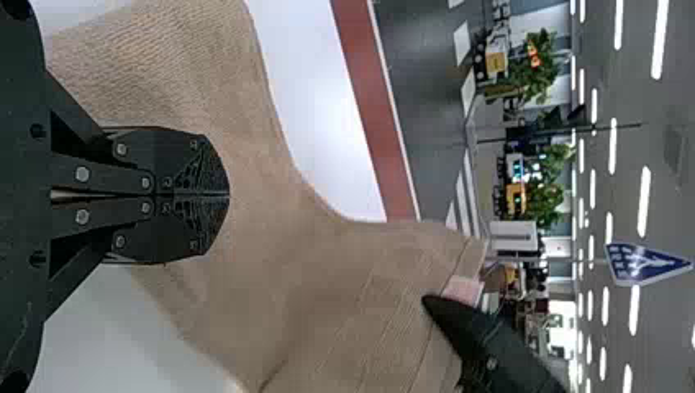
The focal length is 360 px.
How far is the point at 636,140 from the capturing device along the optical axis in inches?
231.19

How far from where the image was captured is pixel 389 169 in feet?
9.541

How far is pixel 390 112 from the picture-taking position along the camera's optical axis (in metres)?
3.017

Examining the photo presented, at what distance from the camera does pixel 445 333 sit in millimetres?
217

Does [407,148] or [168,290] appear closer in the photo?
[168,290]

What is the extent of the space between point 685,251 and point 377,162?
4.306 meters

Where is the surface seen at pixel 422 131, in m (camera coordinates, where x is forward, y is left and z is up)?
(3.884, -0.813, 0.692)

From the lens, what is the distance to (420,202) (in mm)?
3673

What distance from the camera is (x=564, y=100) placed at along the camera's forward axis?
10.287 m

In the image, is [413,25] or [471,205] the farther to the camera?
[471,205]

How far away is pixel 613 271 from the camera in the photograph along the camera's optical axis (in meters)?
2.667

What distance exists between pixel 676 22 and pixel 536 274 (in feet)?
20.402

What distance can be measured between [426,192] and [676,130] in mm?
3356

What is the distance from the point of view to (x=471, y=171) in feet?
20.846

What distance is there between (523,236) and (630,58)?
3.594 meters

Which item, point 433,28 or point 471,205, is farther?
point 471,205

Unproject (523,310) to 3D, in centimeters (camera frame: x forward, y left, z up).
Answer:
(856.6, -427.4, -280.5)
